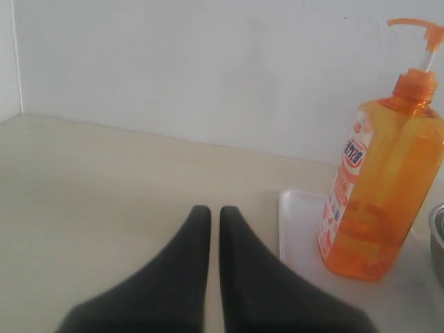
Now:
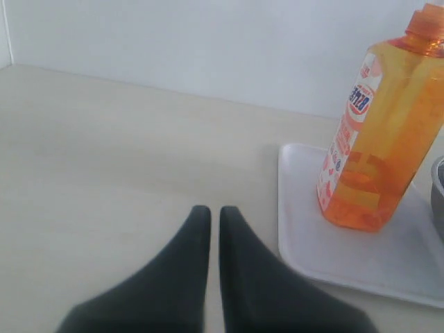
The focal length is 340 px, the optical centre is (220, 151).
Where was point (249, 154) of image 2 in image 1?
[251, 201]
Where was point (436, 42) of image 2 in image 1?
[422, 103]
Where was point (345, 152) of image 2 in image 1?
[342, 203]
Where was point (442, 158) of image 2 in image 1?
[438, 207]
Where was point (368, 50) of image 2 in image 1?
[359, 108]
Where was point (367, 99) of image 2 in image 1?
[360, 153]
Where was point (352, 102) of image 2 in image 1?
[346, 155]
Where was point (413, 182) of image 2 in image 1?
[412, 230]
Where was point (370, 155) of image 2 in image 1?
[368, 204]
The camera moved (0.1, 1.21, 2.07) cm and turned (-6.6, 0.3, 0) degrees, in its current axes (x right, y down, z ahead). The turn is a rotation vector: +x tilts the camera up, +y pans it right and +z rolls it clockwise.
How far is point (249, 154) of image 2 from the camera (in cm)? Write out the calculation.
Same point in image 1: (251, 201)
Lens distortion: small
Without the rotation = (251, 201) rotated by (6.6, -0.3, 0) degrees = (249, 161)
Shift in y = 161 - 154 = 7 px, too small to triangulate
Depth: about 52.7 cm
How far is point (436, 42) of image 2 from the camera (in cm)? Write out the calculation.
Same point in image 1: (422, 103)
Lens distortion: small
Without the rotation = (422, 103) rotated by (6.6, -0.3, 0) degrees = (424, 62)
Shift in y = 62 - 42 = 20 px
Pixels from centre = 62 - 151 = -89 px
Depth = (focal length * move down - pixels from centre * move ahead) / shift = (340 * 1.21 - (-89) * 2.07) / 20 = (411.4 - (-184.23)) / 20 = 595.63 / 20 = 29.8 cm
